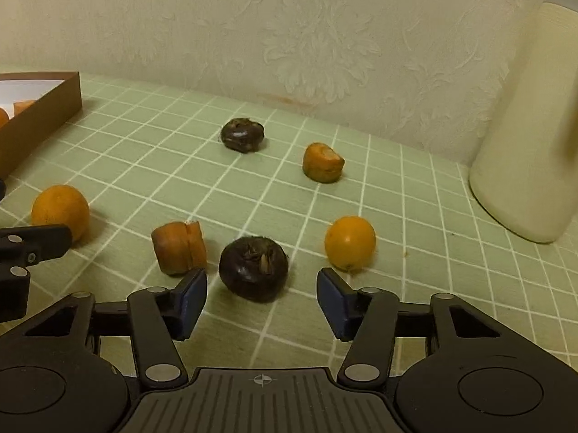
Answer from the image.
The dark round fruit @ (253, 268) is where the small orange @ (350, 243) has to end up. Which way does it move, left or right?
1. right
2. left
2
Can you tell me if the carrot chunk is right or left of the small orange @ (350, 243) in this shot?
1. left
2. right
1
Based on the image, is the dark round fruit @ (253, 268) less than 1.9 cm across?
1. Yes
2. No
2
